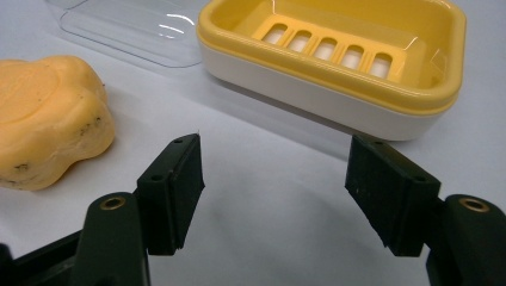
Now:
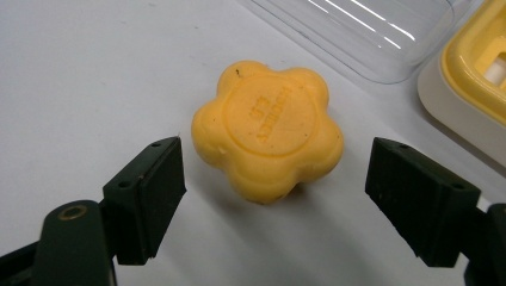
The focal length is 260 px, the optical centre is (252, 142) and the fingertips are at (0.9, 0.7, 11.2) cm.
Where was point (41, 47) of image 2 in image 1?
out of view
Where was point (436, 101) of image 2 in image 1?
[211, 64]
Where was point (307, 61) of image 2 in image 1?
[115, 65]
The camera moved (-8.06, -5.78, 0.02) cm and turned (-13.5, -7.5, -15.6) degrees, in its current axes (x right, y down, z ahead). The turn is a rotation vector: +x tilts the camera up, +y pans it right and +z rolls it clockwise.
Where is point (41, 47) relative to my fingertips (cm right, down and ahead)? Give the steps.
Match in image 1: out of view, so can't triangulate
Depth ≈ 15.9 cm
Right of the camera ≈ -13.1 cm
Down from the camera ≈ -5.9 cm
Offset = (right, down, depth) - fingertips = (-13.1, -5.9, 15.9) - (0.9, 0.7, 11.2) = (-14.0, -6.6, 4.7) cm
Would closing now pinch that exact spot? no
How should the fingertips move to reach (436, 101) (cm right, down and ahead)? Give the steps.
Match in image 1: (211, 64)
Lens distortion: small
Corrected for the turn = (211, 64) rotated by (13.5, 7.5, 15.6) degrees = (276, -12)
Disparity in x = 276 - 436 = -160 px
Pixels from centre = 276 - 252 = 24 px
Depth = (focal length × move right - pixels from centre × move ahead) / disparity = (260 × (-8.06) - 24 × 0.02) / (-160) = (-2095.6 - 0.48) / (-160) = -2096.08 / (-160) = 13.1 cm
Right of the camera = (x - centre x) × depth / focal length = (436 - 252) × 13.1 / 260 = 9.3 cm
Down from the camera = (y - centre y) × depth / focal length = (101 - 142) × 13.1 / 260 = -2.1 cm
Offset = (right, down, depth) - fingertips = (9.3, -2.1, 13.1) - (0.9, 0.7, 11.2) = (8.4, -2.8, 1.9) cm
Would closing now pinch that exact spot? no
